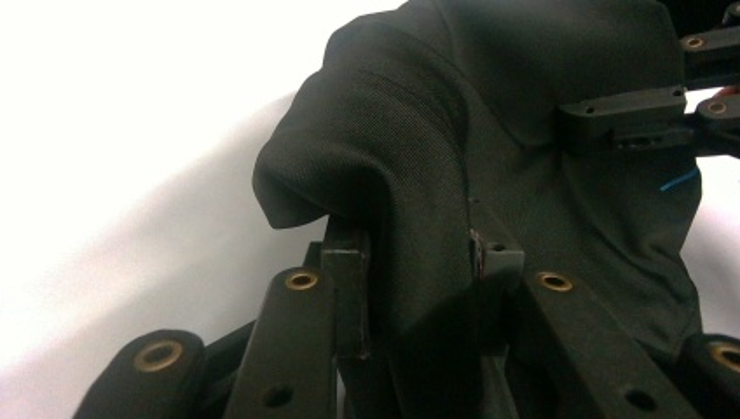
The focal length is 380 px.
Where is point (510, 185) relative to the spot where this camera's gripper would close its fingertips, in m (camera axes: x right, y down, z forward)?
(0.051, -0.018, 0.050)

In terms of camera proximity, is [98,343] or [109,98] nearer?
[98,343]

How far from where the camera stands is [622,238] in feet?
0.58

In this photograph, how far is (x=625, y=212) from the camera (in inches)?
6.89

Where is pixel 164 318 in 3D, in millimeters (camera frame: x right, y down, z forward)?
(-70, 37, 129)

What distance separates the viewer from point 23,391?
109 millimetres

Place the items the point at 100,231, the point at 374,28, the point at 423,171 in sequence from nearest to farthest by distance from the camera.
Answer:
1. the point at 423,171
2. the point at 374,28
3. the point at 100,231

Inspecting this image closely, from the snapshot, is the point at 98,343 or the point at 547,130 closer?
the point at 98,343

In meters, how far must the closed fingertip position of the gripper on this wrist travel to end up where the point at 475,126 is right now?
0.06

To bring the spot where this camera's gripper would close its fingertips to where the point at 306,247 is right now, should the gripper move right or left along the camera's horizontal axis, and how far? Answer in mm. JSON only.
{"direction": "left", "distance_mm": 36}

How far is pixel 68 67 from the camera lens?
6.20 inches

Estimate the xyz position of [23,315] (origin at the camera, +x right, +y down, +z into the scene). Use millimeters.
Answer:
(-108, 33, 117)

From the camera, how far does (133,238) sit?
13.7 centimetres

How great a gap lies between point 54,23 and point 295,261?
0.487 feet

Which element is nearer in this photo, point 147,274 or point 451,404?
point 451,404

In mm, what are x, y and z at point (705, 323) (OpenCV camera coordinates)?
(196, 67, 220)

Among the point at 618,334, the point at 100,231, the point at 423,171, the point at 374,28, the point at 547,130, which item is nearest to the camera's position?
the point at 618,334

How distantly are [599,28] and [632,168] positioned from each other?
7.0cm

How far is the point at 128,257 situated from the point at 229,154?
5.7 cm

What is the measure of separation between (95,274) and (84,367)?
0.03 m

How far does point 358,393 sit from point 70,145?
0.14 meters

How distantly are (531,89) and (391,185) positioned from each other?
0.10 meters

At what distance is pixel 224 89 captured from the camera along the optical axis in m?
0.18

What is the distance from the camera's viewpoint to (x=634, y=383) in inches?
1.94

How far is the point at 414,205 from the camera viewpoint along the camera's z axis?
0.08 m

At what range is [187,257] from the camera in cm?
14.0

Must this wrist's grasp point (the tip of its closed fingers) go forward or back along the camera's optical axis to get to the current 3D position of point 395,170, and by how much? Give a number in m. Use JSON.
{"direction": "back", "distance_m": 0.032}
